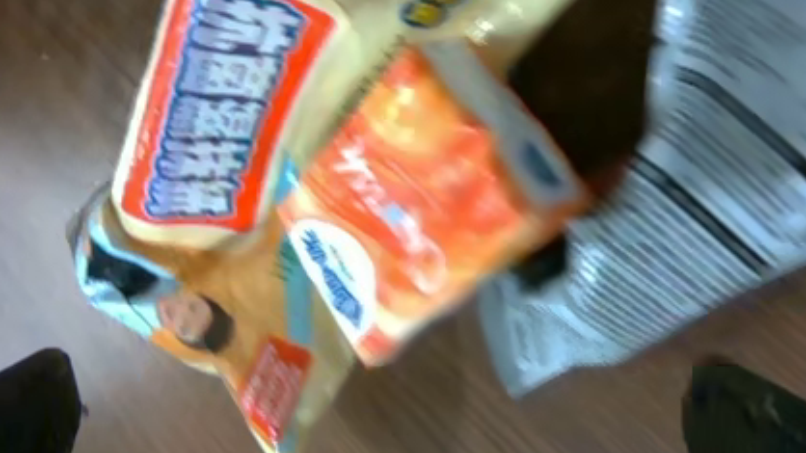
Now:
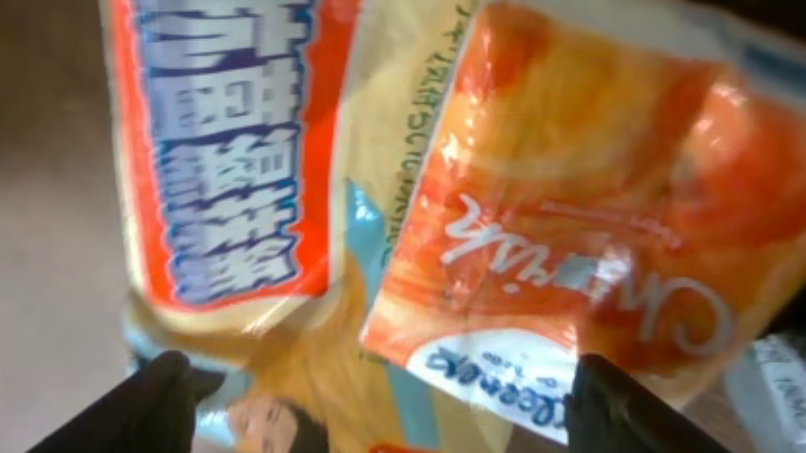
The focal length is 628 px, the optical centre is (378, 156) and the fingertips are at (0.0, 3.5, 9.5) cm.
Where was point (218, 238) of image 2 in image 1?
[189, 168]
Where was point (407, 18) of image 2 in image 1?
[354, 51]
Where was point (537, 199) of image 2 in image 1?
[388, 156]
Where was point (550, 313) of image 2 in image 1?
[372, 234]
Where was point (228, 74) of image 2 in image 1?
[235, 57]
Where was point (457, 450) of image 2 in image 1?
[321, 349]
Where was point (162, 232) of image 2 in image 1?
[154, 154]
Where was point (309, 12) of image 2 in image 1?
[296, 32]
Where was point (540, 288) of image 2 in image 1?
[373, 214]
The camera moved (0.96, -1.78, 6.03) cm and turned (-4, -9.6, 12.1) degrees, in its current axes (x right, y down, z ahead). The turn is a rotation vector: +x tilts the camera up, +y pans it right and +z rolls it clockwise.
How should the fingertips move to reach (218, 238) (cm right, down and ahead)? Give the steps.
Same point in image 1: (189, 168)
Lens distortion: small
With the camera's turn undone = (189, 168) rotated by (4, 9.6, -12.1) degrees = (300, 152)
Parallax in y = 152 - 238 = -86 px
Pixels from centre = 152 - 156 = -4 px
Depth = (focal length * move down - pixels from centre * move ahead) / parallax = (628 * (-1.78) - (-4) * 6.03) / (-86) = (-1117.84 - (-24.12)) / (-86) = -1093.72 / (-86) = 12.7 cm
Right of the camera = (x - centre x) * depth / focal length = (218 - 378) * 12.7 / 628 = -3.2 cm
Down from the camera = (y - centre y) * depth / focal length = (238 - 156) * 12.7 / 628 = 1.7 cm
Offset = (right, down, depth) - fingertips = (-3.2, 1.7, 12.7) - (0.0, 3.5, 9.5) = (-3.2, -1.8, 3.2) cm
If I closed now, would that point be between the fingertips? no
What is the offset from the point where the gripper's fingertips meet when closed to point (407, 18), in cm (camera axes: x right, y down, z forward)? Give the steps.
Same point in image 1: (354, 51)
Lens distortion: small, but the shift is too small to rely on once the turn is undone
Depth ~ 10.3 cm
Right of the camera = (x - centre x) * depth / focal length = (407 - 378) * 10.3 / 628 = 0.5 cm
Down from the camera = (y - centre y) * depth / focal length = (18 - 156) * 10.3 / 628 = -2.3 cm
Offset = (right, down, depth) - fingertips = (0.5, -2.3, 10.3) - (0.0, 3.5, 9.5) = (0.5, -5.8, 0.8) cm
If I closed now, would that point be between the fingertips? no
